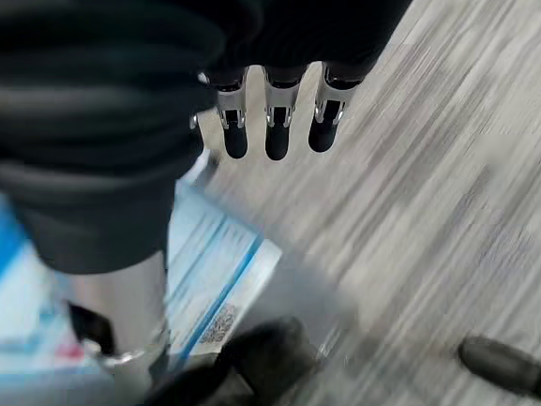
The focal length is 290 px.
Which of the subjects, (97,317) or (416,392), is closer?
(97,317)

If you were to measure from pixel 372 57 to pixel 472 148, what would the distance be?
2.007ft

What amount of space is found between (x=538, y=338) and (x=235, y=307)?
57.4 cm

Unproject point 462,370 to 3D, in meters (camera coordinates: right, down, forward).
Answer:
(0.313, 0.275, 0.487)

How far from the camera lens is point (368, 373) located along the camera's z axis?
0.52m

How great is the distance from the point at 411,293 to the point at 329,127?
46.9 centimetres

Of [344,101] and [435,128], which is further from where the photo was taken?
[435,128]

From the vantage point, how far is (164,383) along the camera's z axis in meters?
0.12

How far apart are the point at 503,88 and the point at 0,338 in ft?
2.59

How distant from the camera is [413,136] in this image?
626 millimetres

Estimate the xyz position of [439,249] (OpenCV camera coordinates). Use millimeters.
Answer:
(303, 86, 553)

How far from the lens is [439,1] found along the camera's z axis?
0.70 m

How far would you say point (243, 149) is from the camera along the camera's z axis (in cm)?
18.7

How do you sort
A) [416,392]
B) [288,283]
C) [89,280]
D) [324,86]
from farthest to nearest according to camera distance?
[416,392] > [288,283] > [324,86] > [89,280]

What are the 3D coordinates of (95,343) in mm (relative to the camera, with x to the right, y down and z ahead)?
(-43, 34, 67)

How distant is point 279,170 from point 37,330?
0.62 m

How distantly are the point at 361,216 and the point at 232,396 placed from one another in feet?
1.66

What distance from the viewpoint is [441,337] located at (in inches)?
20.04

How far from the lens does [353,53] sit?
8.6 centimetres

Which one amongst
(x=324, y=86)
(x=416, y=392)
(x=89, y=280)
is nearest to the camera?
(x=89, y=280)

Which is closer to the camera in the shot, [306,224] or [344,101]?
[344,101]

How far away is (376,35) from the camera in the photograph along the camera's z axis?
8.1 cm

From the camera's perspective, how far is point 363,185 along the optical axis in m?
0.62
